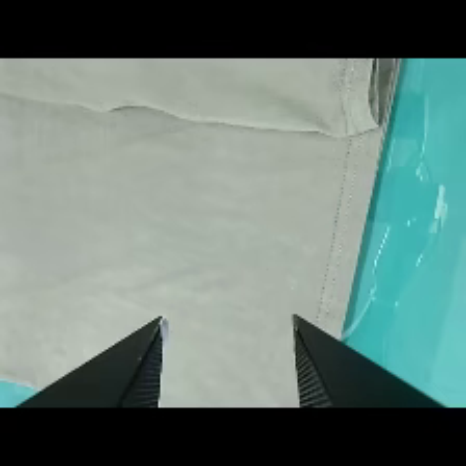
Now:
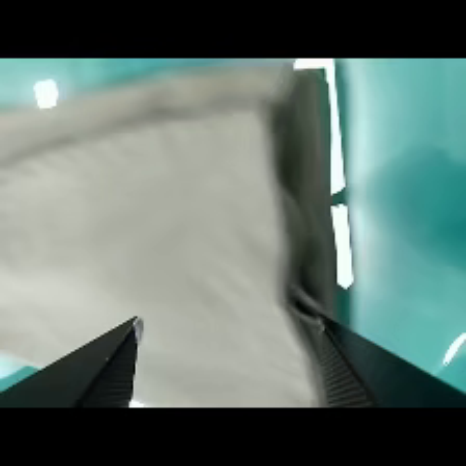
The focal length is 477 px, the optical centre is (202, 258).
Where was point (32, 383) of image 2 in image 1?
on the gripper
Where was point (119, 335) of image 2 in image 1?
on the gripper
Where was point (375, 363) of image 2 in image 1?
on the gripper
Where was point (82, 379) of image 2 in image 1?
on the gripper
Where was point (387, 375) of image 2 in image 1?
on the gripper
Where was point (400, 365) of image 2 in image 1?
on the gripper
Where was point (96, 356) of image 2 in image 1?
on the gripper
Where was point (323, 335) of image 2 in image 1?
on the gripper
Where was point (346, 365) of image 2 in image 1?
on the gripper
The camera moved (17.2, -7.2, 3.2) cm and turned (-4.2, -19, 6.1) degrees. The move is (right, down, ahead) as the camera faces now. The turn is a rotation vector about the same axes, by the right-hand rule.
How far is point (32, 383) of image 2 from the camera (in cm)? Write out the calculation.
Match in image 1: it moves with the camera, so can't triangulate
Estimated depth: about 11.6 cm
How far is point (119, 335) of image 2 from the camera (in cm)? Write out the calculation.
Match in image 1: it moves with the camera, so can't triangulate
Estimated depth: about 14.9 cm
